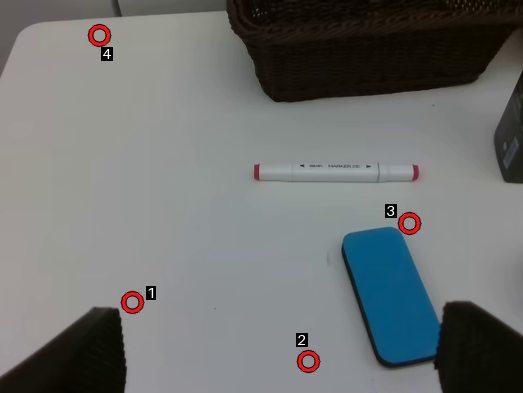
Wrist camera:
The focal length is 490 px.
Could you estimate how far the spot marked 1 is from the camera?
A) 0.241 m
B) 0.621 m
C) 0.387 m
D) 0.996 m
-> C
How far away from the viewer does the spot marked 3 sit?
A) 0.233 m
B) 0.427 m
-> B
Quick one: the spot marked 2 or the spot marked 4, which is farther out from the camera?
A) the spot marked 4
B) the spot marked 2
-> A
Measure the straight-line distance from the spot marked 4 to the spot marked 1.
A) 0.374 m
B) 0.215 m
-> A
